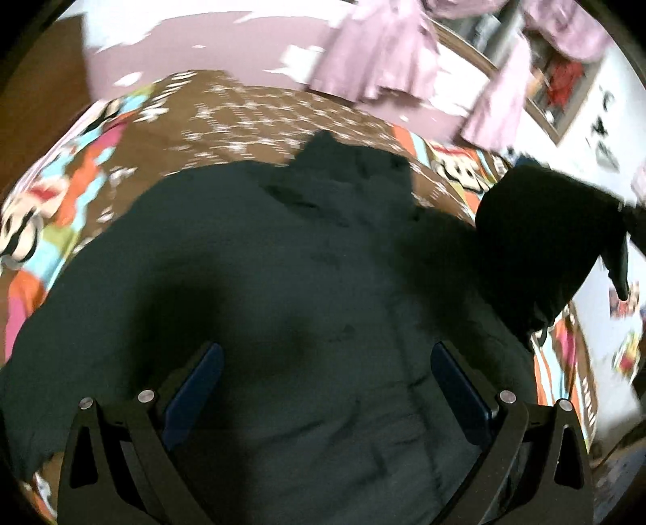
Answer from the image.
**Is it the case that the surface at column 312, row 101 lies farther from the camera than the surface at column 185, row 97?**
yep

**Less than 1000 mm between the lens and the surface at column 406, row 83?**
yep

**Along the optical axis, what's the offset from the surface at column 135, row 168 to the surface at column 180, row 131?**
Roughly 91 mm.

